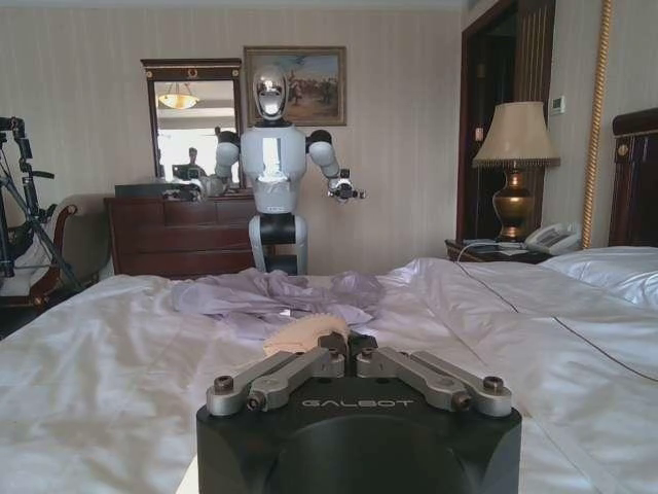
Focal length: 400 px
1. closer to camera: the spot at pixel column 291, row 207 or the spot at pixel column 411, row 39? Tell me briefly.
The spot at pixel column 291, row 207 is closer to the camera.
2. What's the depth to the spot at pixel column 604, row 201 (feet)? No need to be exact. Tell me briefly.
Depth: 6 feet.
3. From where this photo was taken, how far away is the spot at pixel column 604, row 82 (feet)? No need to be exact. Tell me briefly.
That's 6 feet.
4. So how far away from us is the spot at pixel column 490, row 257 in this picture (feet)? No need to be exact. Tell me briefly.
Approximately 6 feet.
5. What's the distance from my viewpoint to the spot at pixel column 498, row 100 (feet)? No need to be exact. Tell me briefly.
It's about 11 feet away.
